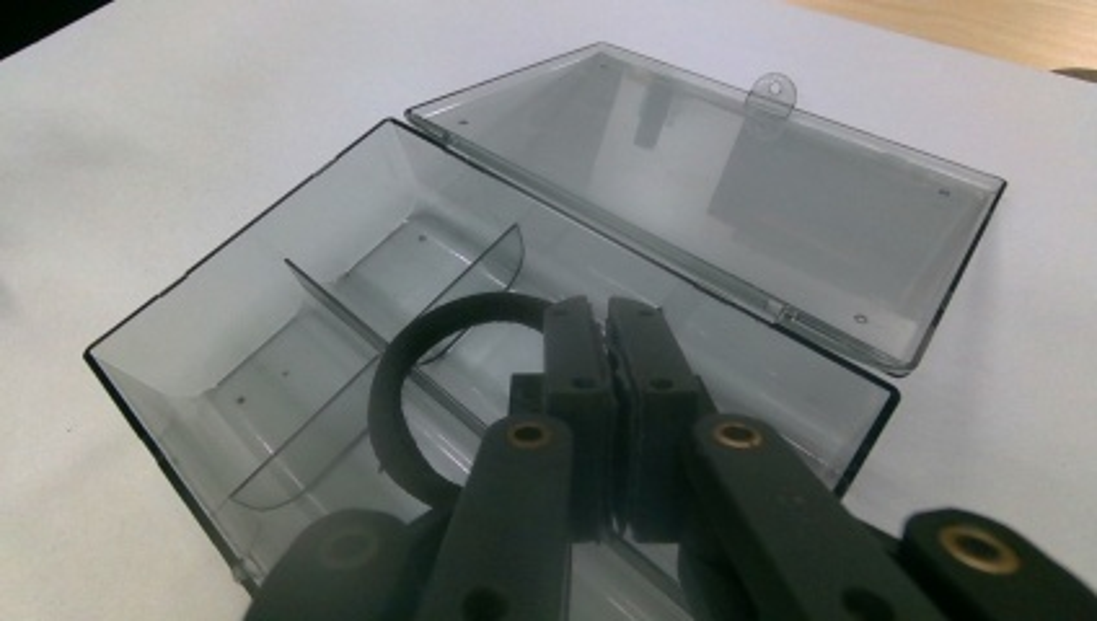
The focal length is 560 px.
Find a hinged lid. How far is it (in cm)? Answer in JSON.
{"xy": [821, 223], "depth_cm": 20.2}
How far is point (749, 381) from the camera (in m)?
0.16
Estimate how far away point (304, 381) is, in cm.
19.8
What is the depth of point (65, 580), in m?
0.17
